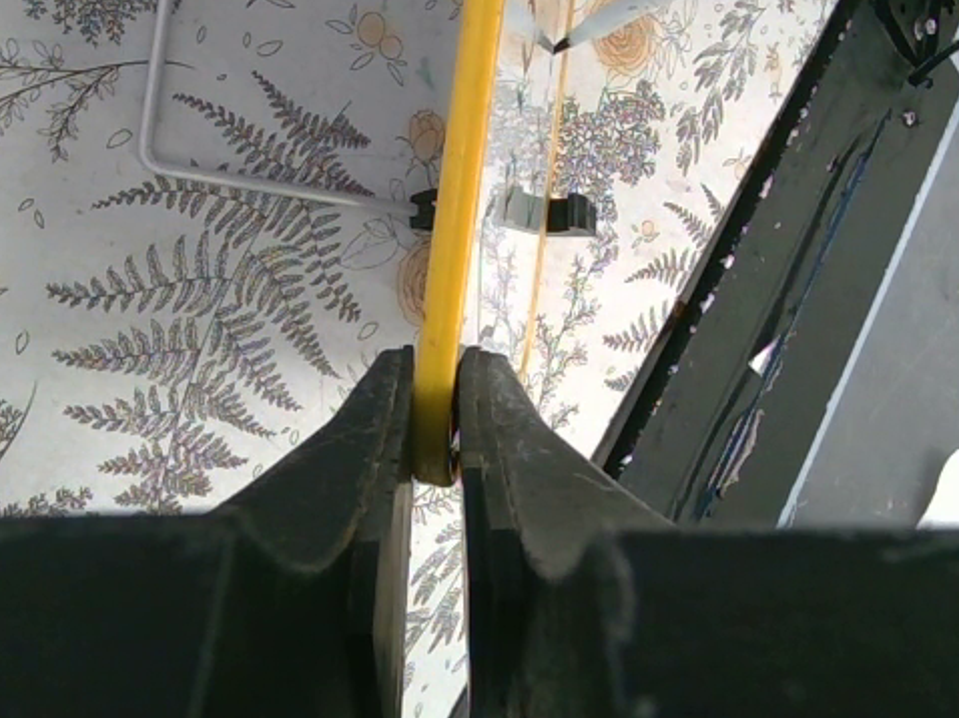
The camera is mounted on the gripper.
The side offset from the fingertips to the metal stand leg at (155, 75) works out to 94 millimeters to the left.
Seen from the camera, the metal stand leg at (155, 75) lies at a depth of 271 millimeters.
